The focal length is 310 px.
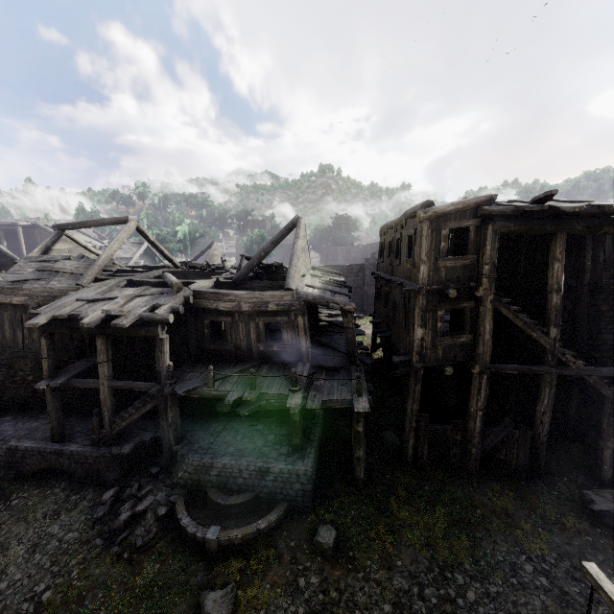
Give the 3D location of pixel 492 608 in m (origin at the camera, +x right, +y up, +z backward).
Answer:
(4.80, -7.80, -7.94)

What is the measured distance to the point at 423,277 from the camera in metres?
10.9

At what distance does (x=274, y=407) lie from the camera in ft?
35.3

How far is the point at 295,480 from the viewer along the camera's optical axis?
10195 millimetres

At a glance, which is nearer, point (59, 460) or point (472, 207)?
point (472, 207)

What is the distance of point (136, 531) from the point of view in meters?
9.80

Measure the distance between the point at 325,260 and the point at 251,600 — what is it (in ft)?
154

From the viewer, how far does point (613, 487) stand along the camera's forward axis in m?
11.1

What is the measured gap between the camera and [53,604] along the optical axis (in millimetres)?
8305

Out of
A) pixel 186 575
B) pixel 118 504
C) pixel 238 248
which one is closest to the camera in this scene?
pixel 186 575

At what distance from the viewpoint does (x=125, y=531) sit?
9672mm

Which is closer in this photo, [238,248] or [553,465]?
[553,465]

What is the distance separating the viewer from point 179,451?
1131 cm

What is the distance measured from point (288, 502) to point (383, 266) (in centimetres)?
1294

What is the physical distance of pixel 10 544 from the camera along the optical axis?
9.74 m

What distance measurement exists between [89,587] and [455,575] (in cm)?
1027

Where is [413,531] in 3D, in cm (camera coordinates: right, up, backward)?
(336, -711, -974)

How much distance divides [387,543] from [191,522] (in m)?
6.10

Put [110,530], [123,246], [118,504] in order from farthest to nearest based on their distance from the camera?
[123,246]
[118,504]
[110,530]

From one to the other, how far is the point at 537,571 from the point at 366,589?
4.94m

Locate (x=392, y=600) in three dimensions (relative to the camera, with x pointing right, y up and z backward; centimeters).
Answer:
(227, -776, -813)

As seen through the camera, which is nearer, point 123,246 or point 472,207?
point 472,207

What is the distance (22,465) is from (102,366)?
5.36 meters
